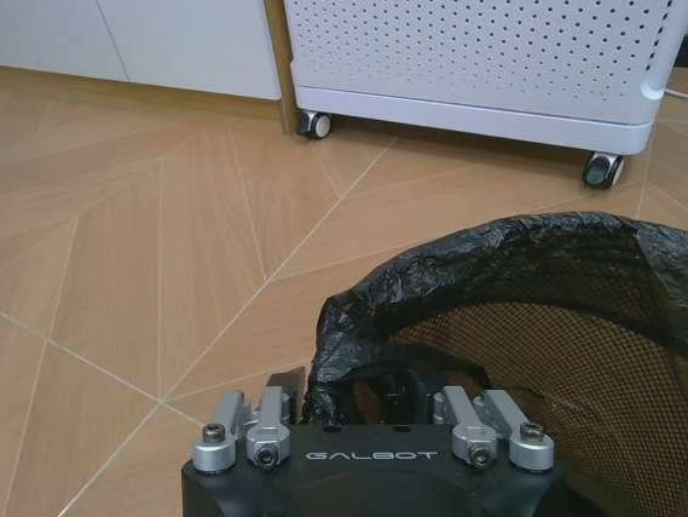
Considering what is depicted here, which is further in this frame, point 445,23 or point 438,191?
point 438,191

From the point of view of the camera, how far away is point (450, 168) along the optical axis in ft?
2.533

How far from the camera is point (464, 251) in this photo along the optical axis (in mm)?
239

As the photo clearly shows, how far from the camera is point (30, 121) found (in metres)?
1.121

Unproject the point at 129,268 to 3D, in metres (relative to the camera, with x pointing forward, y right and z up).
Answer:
(0.678, -0.309, -0.014)

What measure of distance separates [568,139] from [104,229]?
0.713 metres

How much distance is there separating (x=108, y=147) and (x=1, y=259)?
340 millimetres

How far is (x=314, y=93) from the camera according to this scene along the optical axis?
826mm

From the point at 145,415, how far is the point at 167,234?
318mm

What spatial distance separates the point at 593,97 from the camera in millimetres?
619

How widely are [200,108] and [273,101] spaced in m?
0.249

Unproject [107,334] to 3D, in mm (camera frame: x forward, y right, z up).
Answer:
(585, -298, -96)

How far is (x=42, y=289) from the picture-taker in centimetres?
66.4

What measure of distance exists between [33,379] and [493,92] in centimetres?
69.8

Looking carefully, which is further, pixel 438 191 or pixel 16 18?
pixel 16 18

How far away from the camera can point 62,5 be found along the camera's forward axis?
3.143ft

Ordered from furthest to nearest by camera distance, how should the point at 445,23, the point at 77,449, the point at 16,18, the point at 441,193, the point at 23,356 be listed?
the point at 16,18 > the point at 441,193 > the point at 445,23 > the point at 23,356 > the point at 77,449

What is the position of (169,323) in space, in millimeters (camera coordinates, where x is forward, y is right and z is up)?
(588, -219, -82)

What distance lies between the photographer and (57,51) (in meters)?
1.060

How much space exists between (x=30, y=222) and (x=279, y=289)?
0.500 meters

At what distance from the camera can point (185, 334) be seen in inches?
22.56

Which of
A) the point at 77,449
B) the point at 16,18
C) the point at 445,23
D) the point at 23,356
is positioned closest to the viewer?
the point at 77,449

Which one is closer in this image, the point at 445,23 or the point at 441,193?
the point at 445,23
